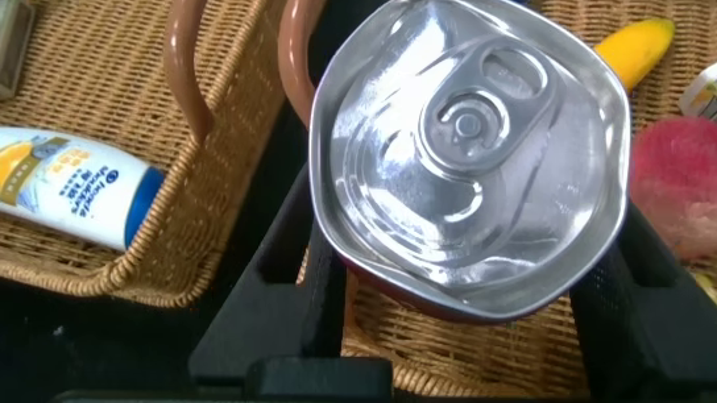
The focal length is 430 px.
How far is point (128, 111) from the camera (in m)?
0.331
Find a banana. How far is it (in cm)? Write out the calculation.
Position in the image: (633, 46)
Edges: (625, 27), (655, 63)
Apparent size = √((655 - 625)² + (63 - 27)²) = 47 px
Physical size ≈ 2.9 cm
Depth = focal length · physical size / apparent size = 430 · 2.9 / 47 = 26.5 cm
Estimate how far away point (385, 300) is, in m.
0.243
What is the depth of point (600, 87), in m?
0.094
